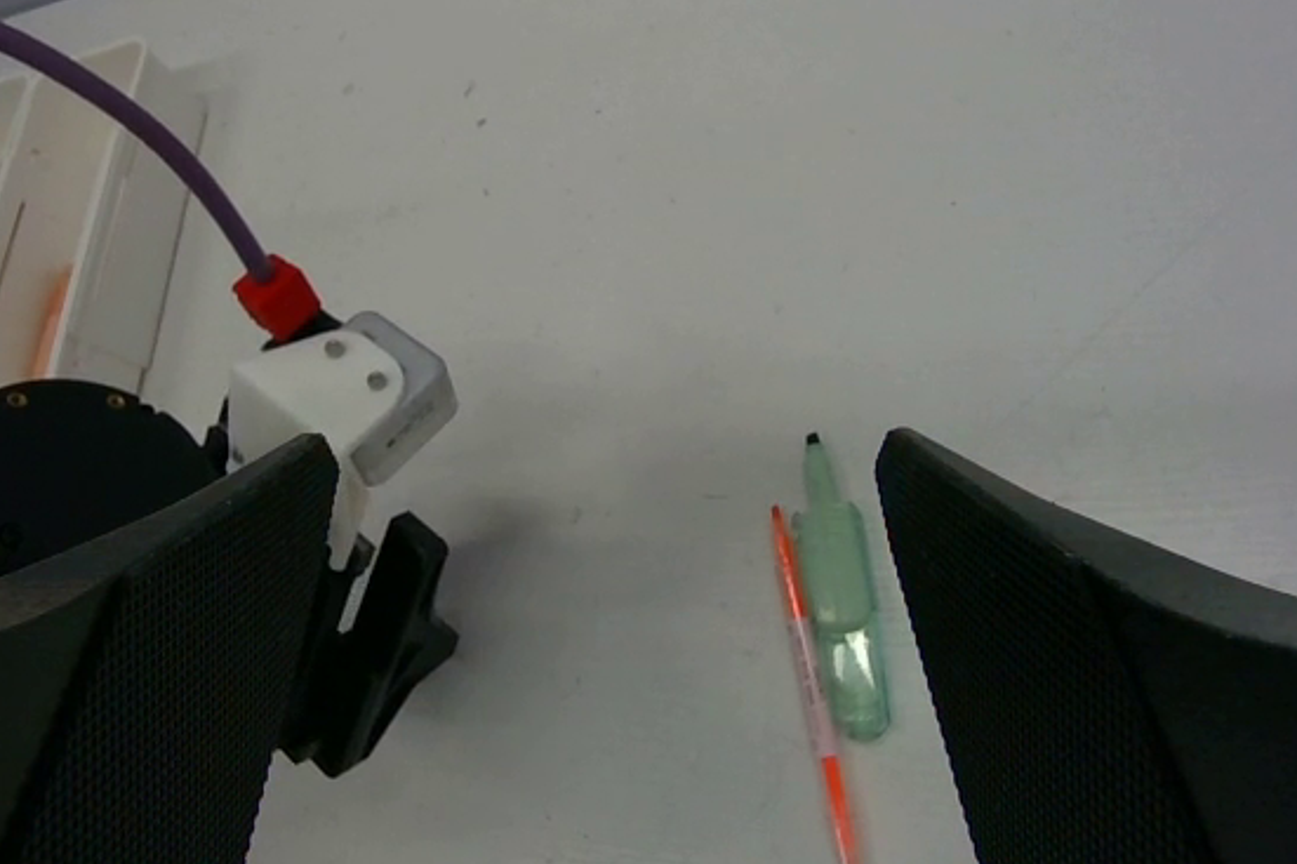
width of the green highlighter at (827,533) ... 1.0 inches
the green highlighter at (827,533) measured length ... 4.5 inches
